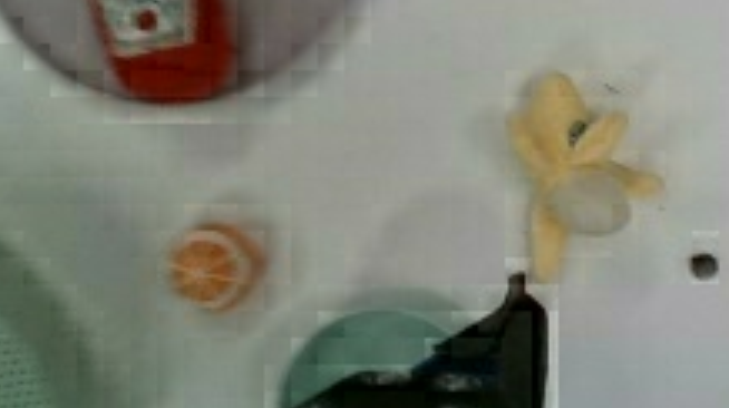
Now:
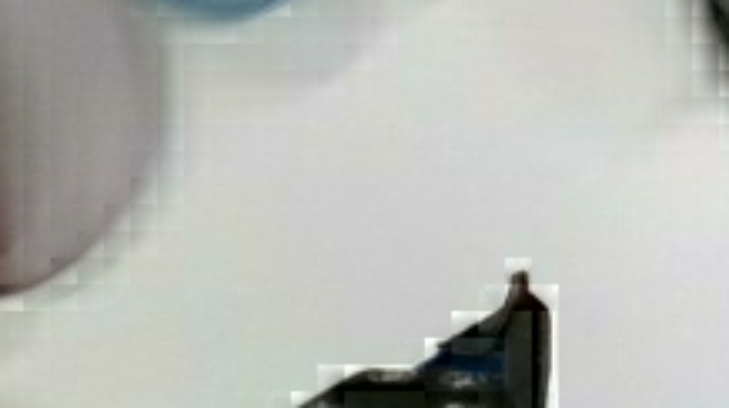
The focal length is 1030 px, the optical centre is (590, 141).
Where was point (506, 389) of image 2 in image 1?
on the gripper
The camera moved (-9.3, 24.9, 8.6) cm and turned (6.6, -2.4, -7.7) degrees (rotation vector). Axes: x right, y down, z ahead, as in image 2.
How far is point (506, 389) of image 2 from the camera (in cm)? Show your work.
Match in image 1: it moves with the camera, so can't triangulate
Estimated depth ≈ 12.1 cm
